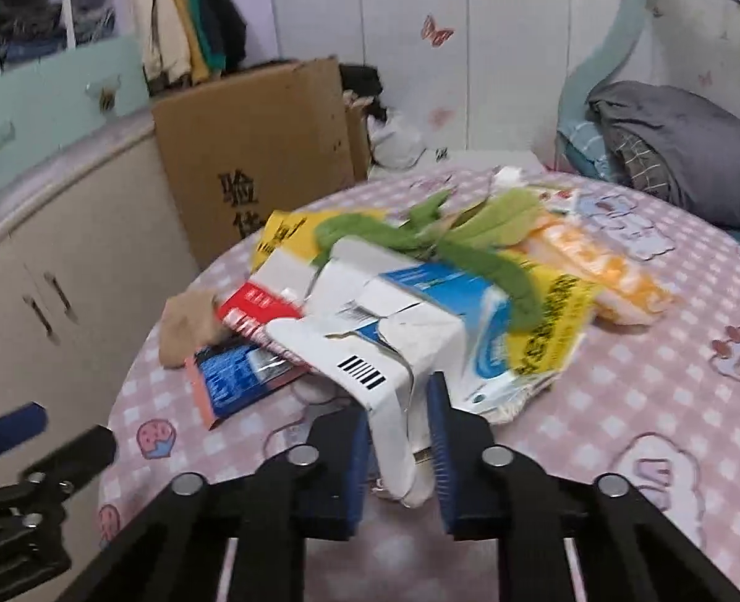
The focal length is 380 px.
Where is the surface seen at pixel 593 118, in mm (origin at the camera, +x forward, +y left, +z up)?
(1135, -830, 686)

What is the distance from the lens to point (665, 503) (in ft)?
0.377

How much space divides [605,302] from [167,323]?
0.274 m

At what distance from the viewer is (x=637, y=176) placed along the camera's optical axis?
0.798m

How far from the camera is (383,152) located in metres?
1.257

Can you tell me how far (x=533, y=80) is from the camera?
1.183 m

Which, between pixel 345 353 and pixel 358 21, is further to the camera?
pixel 358 21

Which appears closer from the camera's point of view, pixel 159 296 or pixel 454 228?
pixel 454 228

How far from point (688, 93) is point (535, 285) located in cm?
158.5

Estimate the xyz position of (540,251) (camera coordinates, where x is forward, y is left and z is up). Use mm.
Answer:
(213, -102, 30)

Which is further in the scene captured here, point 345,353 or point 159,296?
point 159,296

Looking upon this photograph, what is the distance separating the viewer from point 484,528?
6.3 cm

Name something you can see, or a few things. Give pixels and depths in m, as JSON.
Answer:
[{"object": "torn white-and-blue cardboard carton", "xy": [398, 334], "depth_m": 0.136}, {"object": "pink table", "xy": [706, 402], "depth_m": 0.146}]

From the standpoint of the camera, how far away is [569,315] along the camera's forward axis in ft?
0.596

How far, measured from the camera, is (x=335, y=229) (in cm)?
22.9

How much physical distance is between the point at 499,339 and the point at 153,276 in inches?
38.39

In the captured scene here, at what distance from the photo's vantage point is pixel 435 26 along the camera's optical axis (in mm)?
1120

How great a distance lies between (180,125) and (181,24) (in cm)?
37.7
